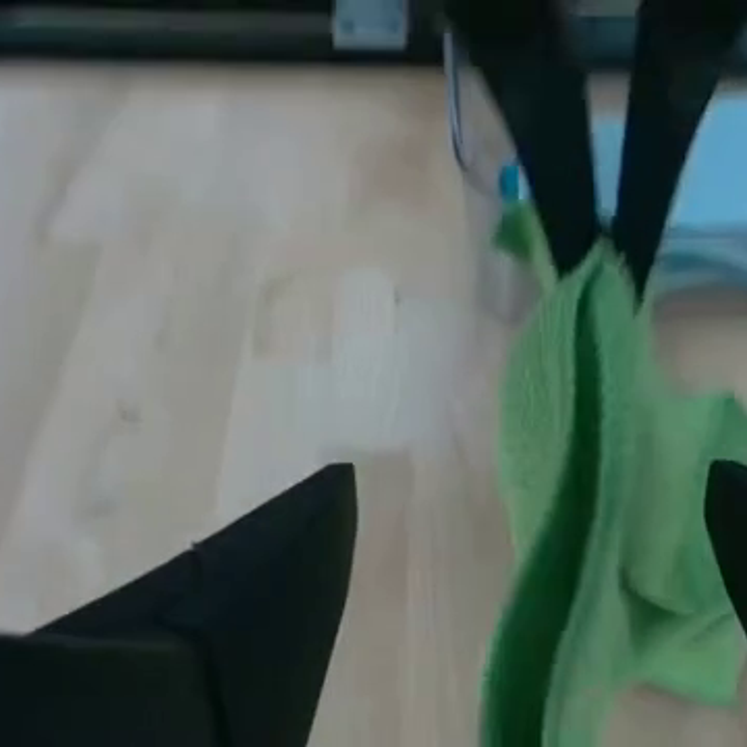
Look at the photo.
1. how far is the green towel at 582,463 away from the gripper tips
1.5 cm
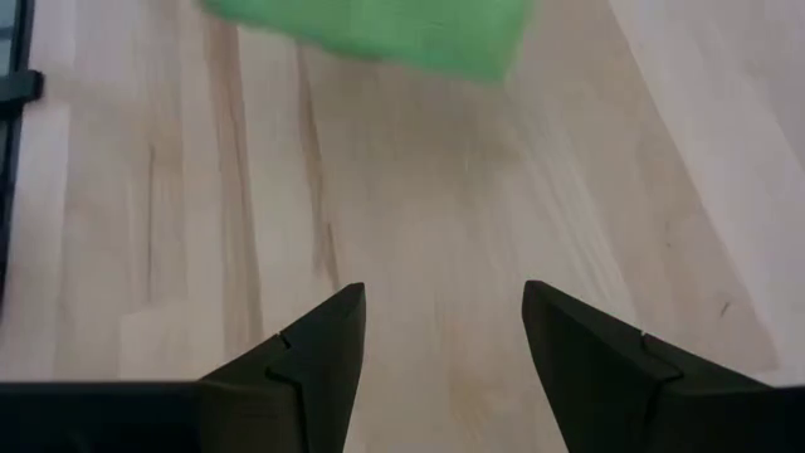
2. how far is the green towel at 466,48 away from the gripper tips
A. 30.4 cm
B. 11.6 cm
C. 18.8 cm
C.
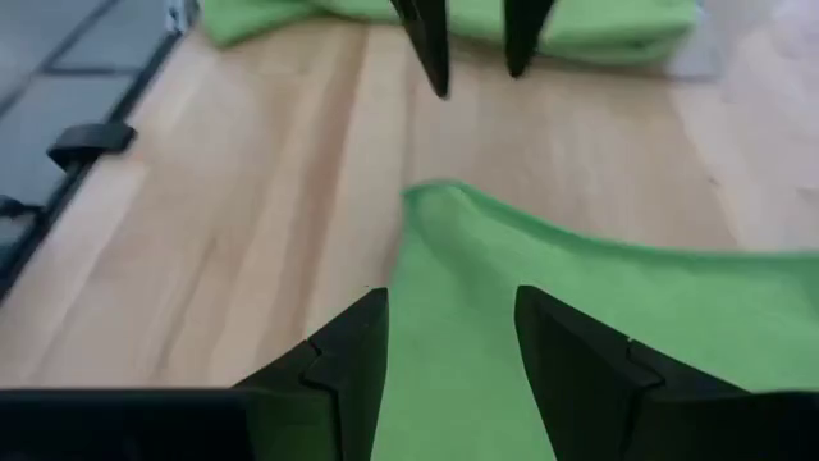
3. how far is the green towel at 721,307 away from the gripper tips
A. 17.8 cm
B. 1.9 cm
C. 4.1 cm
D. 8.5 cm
A.
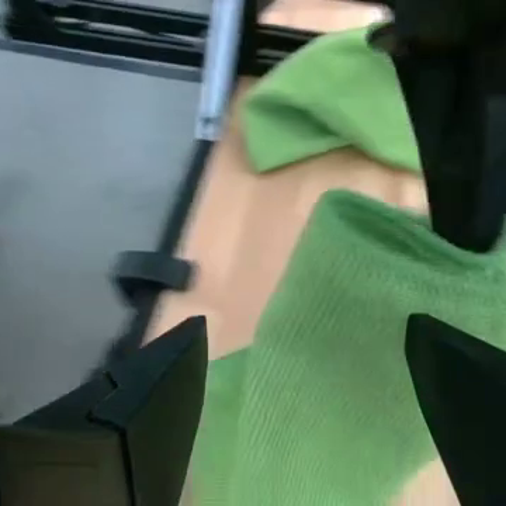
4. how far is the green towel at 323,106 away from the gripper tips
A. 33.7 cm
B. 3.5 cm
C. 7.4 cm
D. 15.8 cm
A.
